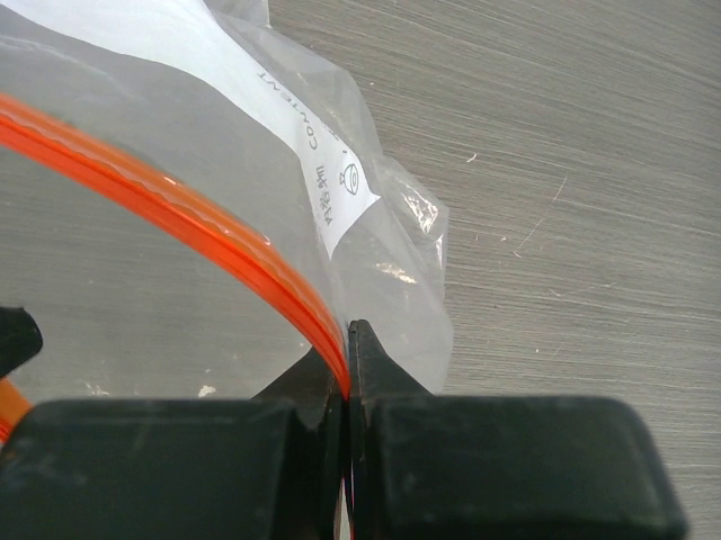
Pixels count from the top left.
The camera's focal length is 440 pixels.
Question: I need to know: is the spot at (679, 312) nearer the camera than the spot at (462, 270) is?
Answer: No

Question: I need to know: is the spot at (28, 201) nearer the camera than the spot at (498, 20) is?
Answer: Yes

Question: I need to know: is the spot at (403, 25) nearer the camera than the spot at (681, 89) is?
Answer: Yes

Question: How far does the spot at (398, 120) lie from the point of view of this shot? Roughly is fine. Say it as you would aloud.
Answer: Three hundred fifty-two millimetres

Question: Please determine how far apart the spot at (398, 120) and the spot at (681, 89) are. Roughly is fine. Say it as you would aloud.
Answer: Three hundred forty millimetres

Question: What is the Euclidean distance between the spot at (462, 270) and the spot at (28, 201)? Roughly is fine. Say it as you would aloud.
Answer: Two hundred ninety-nine millimetres

Question: Quick check: how far is the spot at (403, 25) from the spot at (679, 312)? Roughly is fine. Say it as you would aloud.
Answer: Three hundred seventy millimetres

